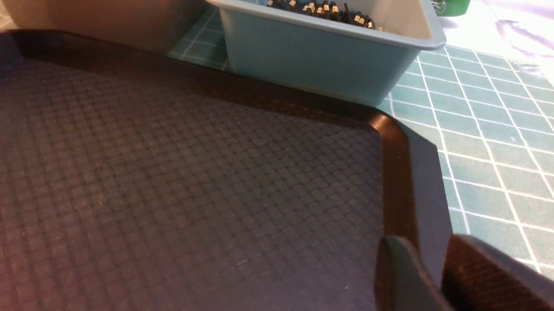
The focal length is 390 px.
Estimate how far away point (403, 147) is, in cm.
34.3
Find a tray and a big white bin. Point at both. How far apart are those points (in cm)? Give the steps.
Tray: at (208, 187), depth: about 30.1 cm
Big white bin: at (331, 58), depth: about 38.7 cm
Difference in the image plane: about 16.0 cm
Depth difference = 38.7 - 30.1 = 8.6 cm
Straight-line distance = sqrt(difference in the image plane^2 + depth difference^2) = sqrt(16.0^2 + 8.6^2) = 18.2 cm
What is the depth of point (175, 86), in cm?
39.7
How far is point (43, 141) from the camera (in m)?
0.309
